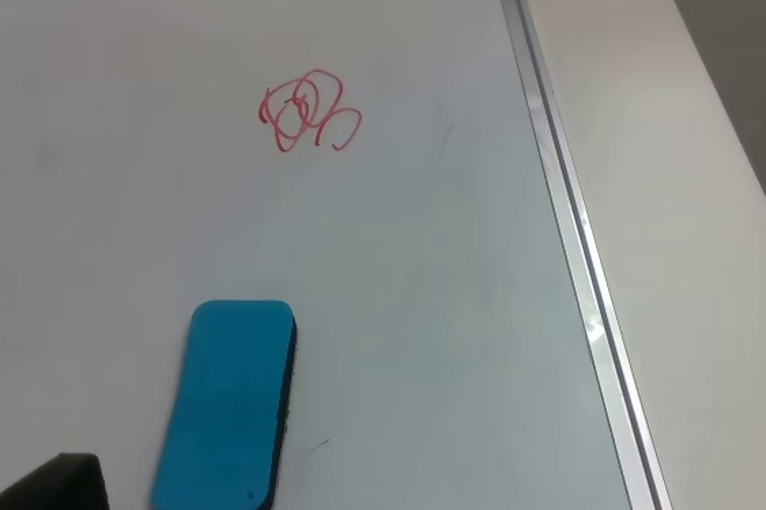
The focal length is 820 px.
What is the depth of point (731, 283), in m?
0.468
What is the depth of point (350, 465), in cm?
40.5
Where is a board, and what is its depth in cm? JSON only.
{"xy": [451, 331], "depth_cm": 45.3}
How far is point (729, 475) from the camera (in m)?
0.396
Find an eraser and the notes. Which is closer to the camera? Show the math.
Eraser: pixel (227, 410), depth ≈ 40.7 cm
Notes: pixel (309, 113), depth ≈ 57.2 cm
Depths: 40.7 < 57.2
Closer: eraser
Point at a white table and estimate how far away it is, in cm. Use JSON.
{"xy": [706, 261], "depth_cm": 47.8}
